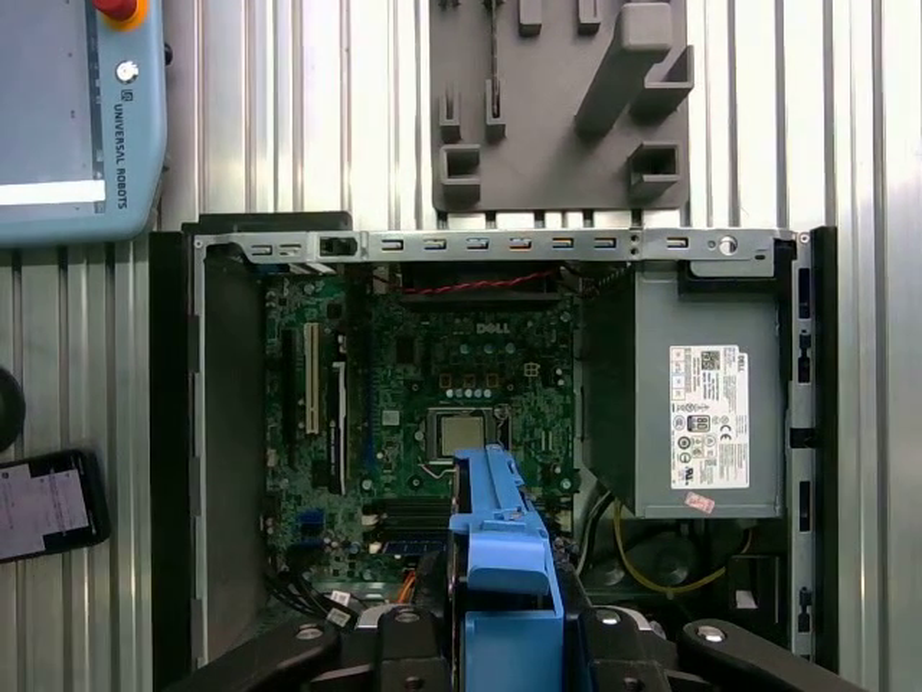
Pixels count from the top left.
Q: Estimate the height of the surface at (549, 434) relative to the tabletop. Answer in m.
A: 0.016 metres
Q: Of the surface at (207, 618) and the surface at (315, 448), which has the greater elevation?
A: the surface at (207, 618)
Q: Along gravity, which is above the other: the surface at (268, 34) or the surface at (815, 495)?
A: the surface at (815, 495)
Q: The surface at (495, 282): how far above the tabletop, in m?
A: 0.161 metres
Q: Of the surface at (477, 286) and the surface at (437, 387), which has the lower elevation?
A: the surface at (437, 387)
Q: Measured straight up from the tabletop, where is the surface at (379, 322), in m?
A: 0.016 metres
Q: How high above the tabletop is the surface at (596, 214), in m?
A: 0.000 metres
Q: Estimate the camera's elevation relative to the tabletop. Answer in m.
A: 0.465 metres
